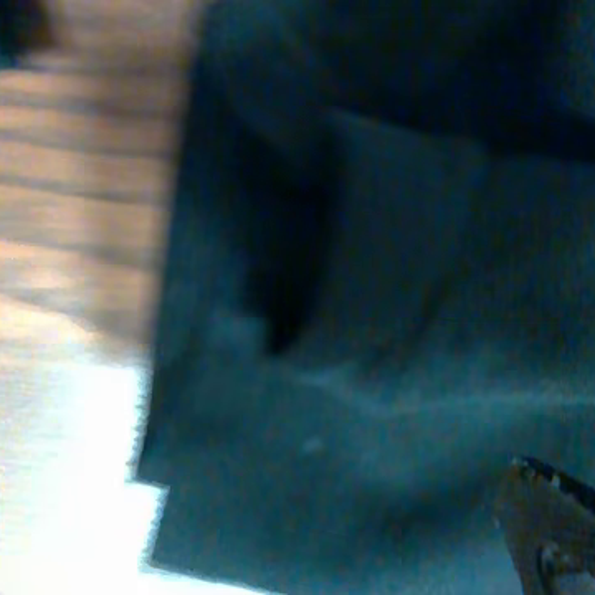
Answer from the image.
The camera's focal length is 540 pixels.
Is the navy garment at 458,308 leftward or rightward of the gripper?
right
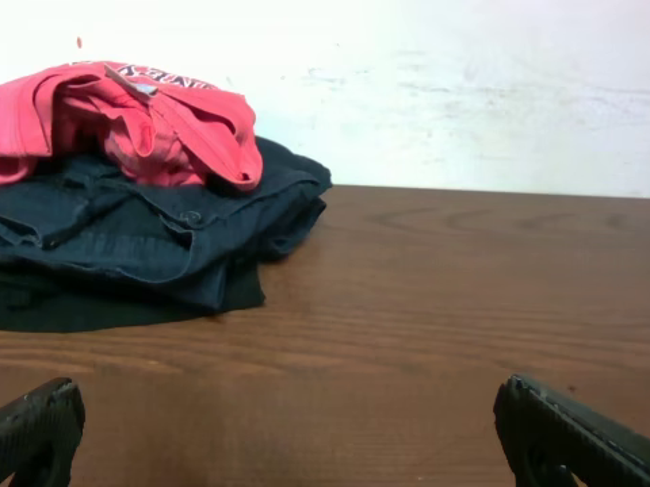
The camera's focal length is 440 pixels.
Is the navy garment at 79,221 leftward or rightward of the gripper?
left
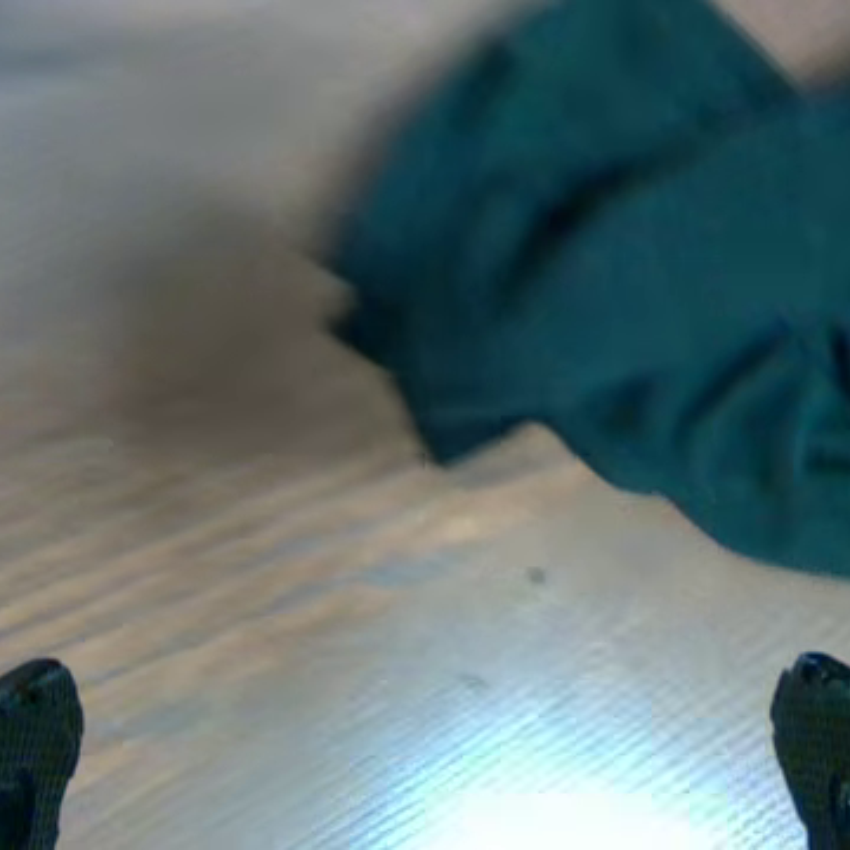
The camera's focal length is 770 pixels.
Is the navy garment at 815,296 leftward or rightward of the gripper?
right
